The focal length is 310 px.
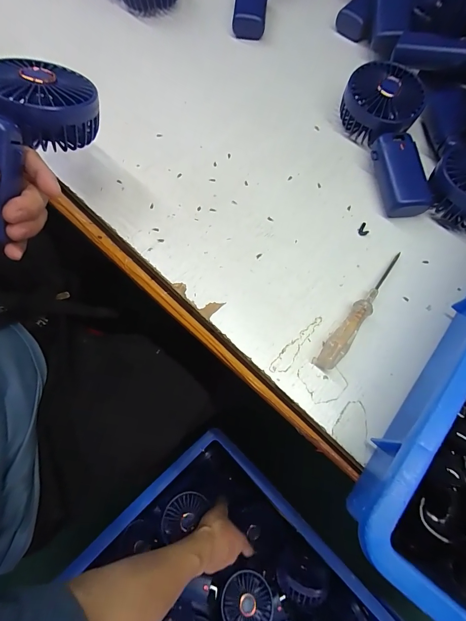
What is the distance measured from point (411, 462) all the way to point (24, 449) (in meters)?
0.372

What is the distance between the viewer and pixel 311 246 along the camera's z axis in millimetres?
317

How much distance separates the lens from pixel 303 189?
0.345m

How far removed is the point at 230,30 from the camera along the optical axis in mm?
434

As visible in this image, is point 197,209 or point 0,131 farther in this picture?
point 197,209

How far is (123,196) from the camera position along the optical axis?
1.086 ft

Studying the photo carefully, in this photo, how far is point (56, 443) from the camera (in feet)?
1.176

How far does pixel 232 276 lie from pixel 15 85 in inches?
9.01

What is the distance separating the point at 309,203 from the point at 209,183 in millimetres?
113

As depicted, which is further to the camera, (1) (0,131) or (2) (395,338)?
(2) (395,338)

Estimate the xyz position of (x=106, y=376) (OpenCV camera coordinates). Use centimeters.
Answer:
(-17.1, 8.8, 41.6)

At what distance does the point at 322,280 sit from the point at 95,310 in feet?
1.097

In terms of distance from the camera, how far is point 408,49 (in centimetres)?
36.9

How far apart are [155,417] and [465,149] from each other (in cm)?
45.6

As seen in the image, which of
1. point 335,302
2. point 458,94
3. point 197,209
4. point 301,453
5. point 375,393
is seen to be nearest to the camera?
point 375,393

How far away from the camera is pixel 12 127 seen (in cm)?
22.7

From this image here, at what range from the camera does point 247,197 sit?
1.107 feet

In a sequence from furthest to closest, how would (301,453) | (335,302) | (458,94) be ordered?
(301,453), (458,94), (335,302)

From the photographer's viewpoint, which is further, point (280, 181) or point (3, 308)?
point (3, 308)

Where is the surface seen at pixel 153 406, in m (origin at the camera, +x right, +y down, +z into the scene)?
(-0.103, 0.124, 0.398)

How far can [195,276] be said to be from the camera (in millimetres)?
300

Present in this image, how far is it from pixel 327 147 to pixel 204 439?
51.3 centimetres

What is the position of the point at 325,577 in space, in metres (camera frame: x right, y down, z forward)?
(0.158, 0.454, 0.527)
